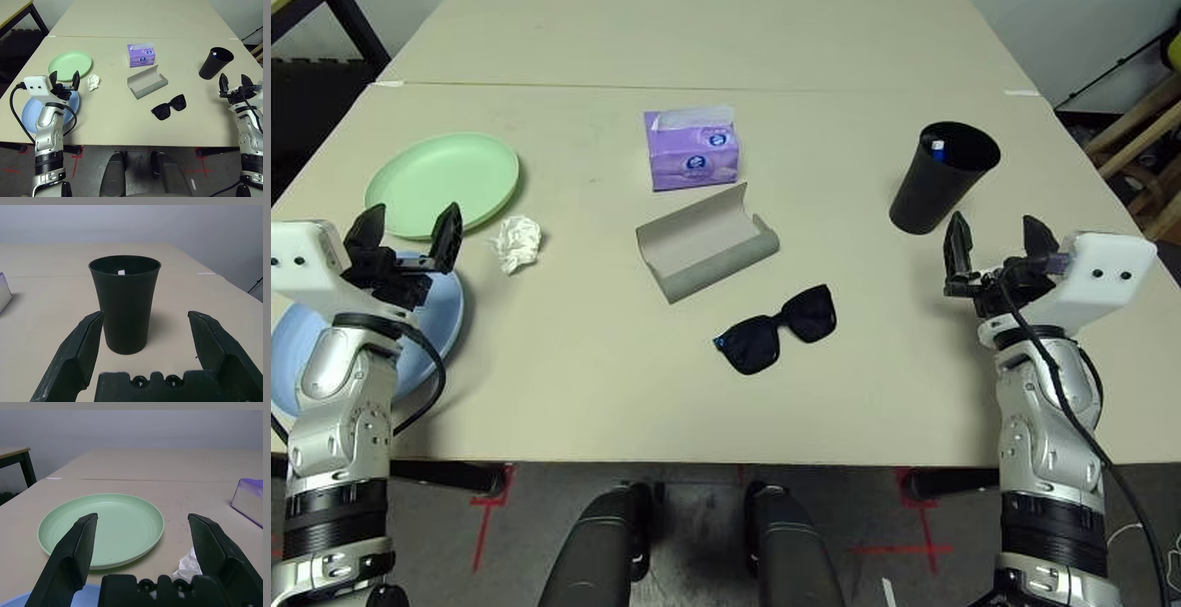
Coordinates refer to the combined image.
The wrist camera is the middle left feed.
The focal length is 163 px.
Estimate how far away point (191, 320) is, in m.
0.116
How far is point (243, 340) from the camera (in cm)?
24.5
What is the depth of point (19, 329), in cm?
26.4
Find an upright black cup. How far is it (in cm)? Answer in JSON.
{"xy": [124, 304], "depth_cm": 17.7}
